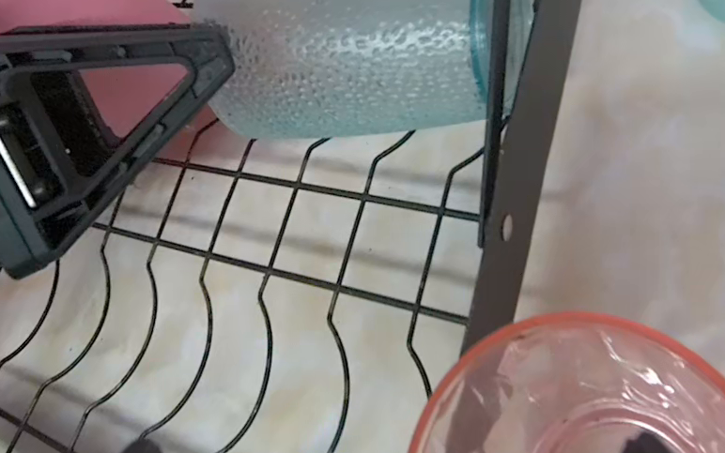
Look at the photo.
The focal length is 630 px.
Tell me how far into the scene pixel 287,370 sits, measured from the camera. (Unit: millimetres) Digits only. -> 279
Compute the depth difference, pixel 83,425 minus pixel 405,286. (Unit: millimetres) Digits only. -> 53
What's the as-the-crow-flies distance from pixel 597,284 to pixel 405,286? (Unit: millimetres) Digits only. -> 76
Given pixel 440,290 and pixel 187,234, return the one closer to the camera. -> pixel 440,290
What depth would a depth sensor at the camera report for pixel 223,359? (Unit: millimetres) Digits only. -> 295
